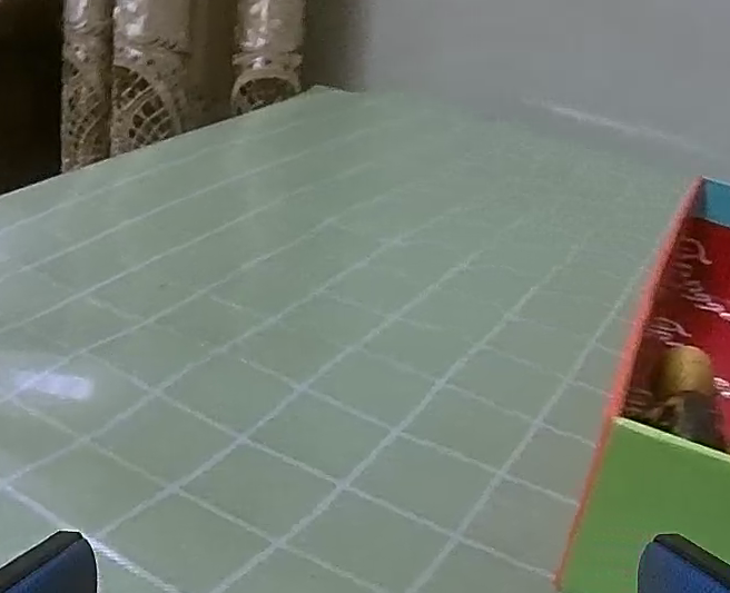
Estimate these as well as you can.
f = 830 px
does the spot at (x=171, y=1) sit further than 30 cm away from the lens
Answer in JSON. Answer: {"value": true}
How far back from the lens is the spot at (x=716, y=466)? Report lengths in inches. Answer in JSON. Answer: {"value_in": 6.7}
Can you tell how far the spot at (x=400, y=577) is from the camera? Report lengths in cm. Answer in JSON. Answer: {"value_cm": 20.5}
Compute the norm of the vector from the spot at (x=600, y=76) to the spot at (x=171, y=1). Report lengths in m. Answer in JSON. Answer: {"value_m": 0.355}
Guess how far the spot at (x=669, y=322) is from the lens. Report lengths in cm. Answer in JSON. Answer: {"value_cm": 35.4}
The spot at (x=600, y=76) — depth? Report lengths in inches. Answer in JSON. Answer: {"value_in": 24.7}
